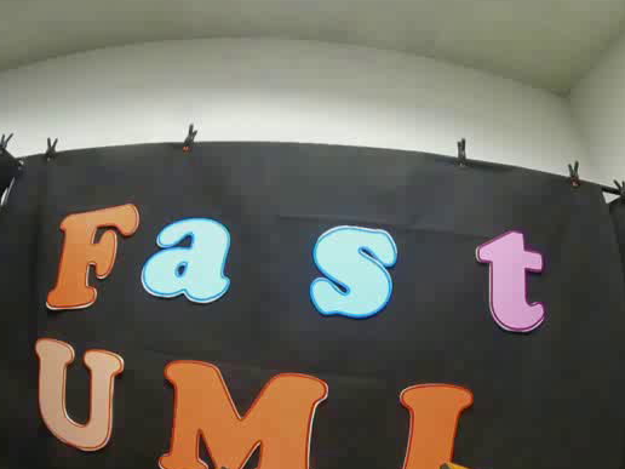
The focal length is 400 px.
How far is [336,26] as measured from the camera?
2.240 meters

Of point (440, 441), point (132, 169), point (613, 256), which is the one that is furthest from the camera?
point (132, 169)

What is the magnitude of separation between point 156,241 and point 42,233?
40.9 centimetres

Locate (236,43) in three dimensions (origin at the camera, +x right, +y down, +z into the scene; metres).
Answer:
(-0.506, -1.495, 2.334)

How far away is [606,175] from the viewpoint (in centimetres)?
199.2

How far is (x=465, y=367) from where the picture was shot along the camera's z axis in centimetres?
73.1

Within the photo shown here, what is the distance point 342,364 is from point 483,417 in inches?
12.90

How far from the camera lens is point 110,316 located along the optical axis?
83.1 cm

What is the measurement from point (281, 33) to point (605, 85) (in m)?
2.165

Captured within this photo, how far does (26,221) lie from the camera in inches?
38.97

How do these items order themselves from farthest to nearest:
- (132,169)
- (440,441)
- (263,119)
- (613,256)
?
1. (263,119)
2. (132,169)
3. (613,256)
4. (440,441)

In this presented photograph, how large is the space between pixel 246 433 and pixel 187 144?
2.957 feet

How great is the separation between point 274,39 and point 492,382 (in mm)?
2571

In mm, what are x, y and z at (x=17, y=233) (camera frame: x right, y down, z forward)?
(-888, -59, 962)

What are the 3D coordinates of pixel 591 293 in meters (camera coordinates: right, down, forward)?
(0.708, 0.137, 0.820)

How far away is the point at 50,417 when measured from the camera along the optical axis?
2.332ft

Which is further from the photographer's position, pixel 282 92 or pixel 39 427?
pixel 282 92

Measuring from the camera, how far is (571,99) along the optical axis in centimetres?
235.3

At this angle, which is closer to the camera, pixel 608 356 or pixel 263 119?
pixel 608 356

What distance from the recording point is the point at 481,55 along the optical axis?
228.5 cm

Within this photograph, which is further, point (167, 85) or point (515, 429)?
point (167, 85)

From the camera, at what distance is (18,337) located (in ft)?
2.659

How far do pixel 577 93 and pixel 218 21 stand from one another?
2526 mm
